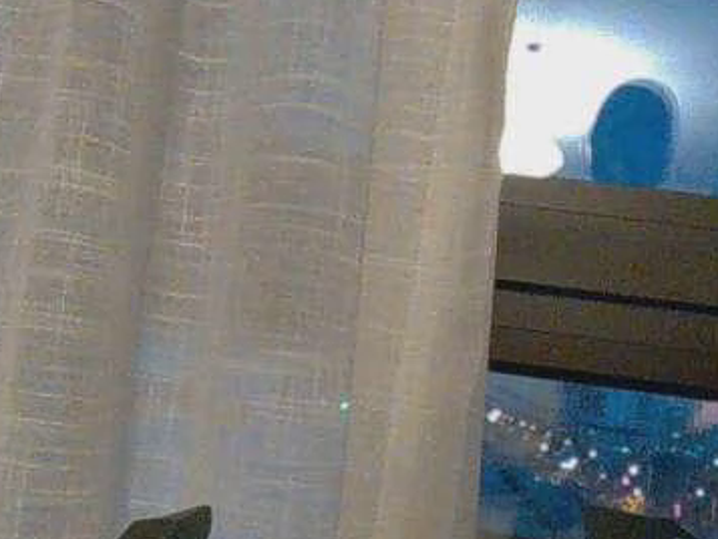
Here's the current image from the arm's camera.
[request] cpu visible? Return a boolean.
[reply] false
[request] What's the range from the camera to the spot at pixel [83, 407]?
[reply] 0.319 meters
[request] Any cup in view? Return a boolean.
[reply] false
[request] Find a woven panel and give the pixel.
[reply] [117, 208]
